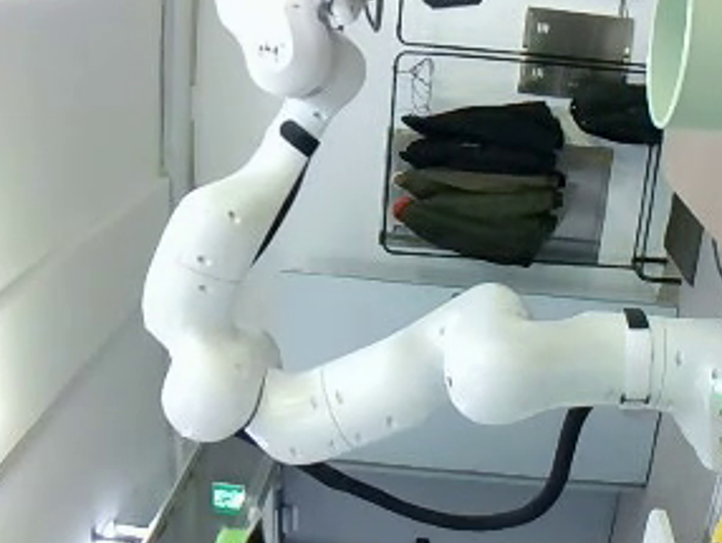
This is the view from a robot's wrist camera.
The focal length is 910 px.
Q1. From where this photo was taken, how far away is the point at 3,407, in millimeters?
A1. Approximately 3071 millimeters.

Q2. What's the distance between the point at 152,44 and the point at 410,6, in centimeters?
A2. approx 128 centimeters

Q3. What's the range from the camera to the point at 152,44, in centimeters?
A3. The point at 152,44 sits about 435 centimeters away.

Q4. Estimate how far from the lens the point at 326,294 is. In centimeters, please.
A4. 457 centimeters, roughly.

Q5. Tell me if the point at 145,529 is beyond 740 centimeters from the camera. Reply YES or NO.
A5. NO

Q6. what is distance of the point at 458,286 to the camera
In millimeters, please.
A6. About 4493 millimeters from the camera.

